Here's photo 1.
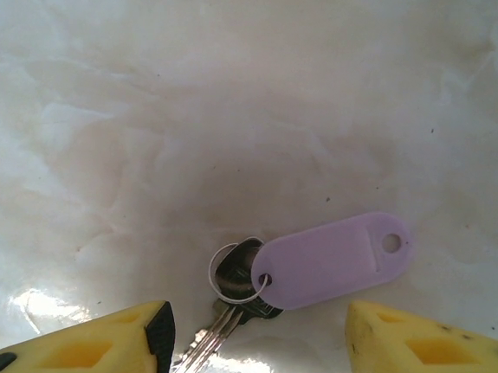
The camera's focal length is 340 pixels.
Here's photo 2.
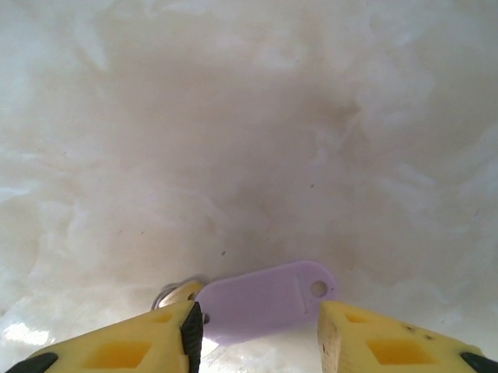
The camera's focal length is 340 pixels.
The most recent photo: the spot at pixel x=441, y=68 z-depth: 11.3 cm
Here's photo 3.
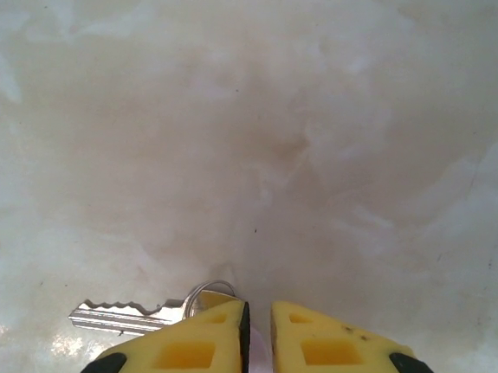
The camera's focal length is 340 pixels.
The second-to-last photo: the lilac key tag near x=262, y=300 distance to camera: 11.5 cm
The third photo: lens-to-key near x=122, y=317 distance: 10.4 cm
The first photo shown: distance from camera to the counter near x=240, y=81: 10.2 cm
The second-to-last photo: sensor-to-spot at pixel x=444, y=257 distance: 11.4 cm
